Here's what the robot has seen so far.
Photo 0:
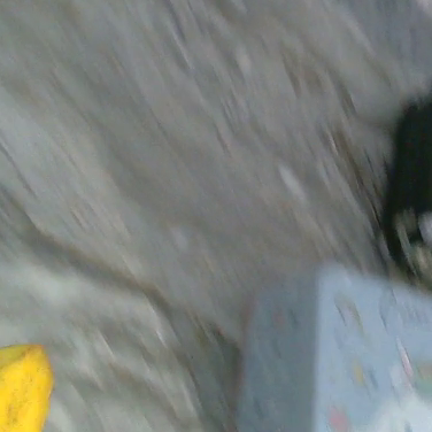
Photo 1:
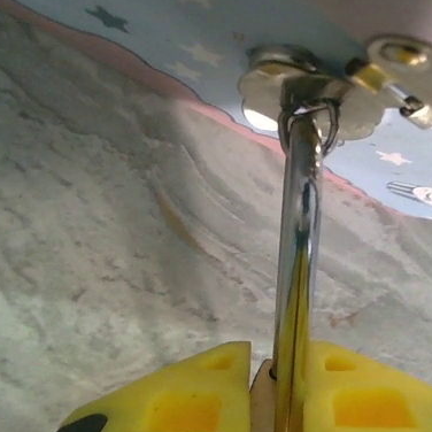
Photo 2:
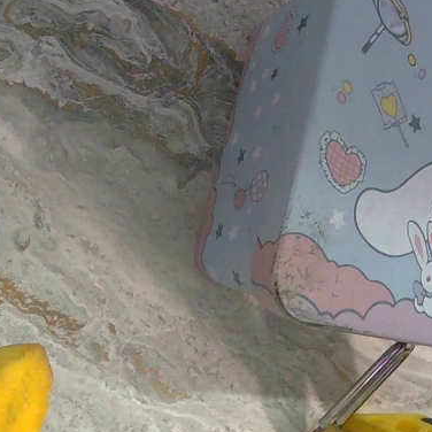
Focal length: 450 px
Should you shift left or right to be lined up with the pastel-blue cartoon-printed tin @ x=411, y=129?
right
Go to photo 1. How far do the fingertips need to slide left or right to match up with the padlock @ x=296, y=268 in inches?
0.1 inches to the right
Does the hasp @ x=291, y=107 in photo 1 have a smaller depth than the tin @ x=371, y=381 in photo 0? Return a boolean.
true
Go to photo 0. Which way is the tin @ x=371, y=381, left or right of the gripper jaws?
right
